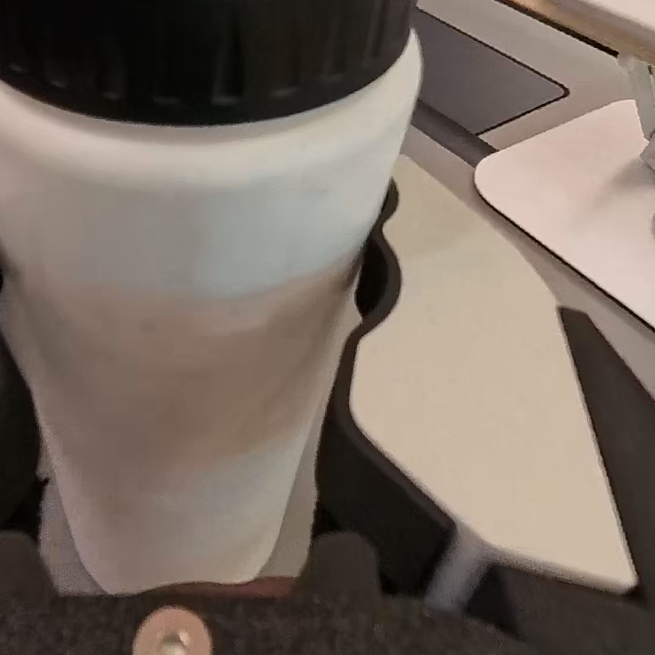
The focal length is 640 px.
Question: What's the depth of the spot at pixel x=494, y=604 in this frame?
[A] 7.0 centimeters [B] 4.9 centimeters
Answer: A

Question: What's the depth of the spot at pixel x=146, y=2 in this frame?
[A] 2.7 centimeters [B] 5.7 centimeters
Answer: B

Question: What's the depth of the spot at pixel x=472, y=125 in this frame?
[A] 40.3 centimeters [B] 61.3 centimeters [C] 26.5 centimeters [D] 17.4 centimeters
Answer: A

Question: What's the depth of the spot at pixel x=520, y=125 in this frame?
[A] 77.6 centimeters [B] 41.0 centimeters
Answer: B

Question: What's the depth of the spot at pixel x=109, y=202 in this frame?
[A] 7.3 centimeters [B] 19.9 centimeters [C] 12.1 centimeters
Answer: A

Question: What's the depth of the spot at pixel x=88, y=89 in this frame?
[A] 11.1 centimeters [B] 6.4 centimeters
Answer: B

